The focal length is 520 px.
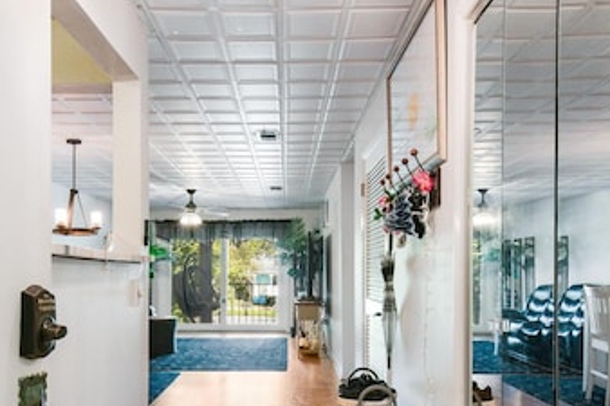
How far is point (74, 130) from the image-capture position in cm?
486

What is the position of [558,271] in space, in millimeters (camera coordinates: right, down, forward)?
(689, 193, 1439)

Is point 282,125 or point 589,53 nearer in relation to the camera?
point 589,53

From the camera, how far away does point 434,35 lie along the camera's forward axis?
227cm

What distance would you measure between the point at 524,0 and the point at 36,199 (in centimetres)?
149

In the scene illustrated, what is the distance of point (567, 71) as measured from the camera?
1.44 meters

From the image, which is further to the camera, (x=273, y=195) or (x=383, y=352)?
(x=273, y=195)

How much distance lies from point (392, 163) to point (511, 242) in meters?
1.48

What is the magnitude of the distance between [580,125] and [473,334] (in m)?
0.85

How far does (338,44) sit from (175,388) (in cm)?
409

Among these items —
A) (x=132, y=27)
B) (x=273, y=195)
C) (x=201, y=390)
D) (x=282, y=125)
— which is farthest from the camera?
(x=273, y=195)

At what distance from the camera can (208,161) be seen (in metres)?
5.92

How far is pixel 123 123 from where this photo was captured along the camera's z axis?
8.66ft

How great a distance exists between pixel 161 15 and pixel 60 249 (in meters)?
1.47

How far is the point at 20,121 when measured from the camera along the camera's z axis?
104 centimetres

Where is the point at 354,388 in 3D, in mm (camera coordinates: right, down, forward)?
(264, 999, 2712)

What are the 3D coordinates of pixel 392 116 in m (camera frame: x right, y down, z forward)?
(0.51, -0.49, 3.16)

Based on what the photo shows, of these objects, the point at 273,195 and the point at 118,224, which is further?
the point at 273,195

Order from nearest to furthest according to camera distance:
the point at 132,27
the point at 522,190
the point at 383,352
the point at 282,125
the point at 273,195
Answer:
the point at 522,190, the point at 132,27, the point at 383,352, the point at 282,125, the point at 273,195

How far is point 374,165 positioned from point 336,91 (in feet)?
1.97

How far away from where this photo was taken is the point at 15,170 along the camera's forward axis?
1012 millimetres

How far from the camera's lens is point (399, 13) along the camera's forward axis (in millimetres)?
2644

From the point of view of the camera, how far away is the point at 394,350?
123 inches
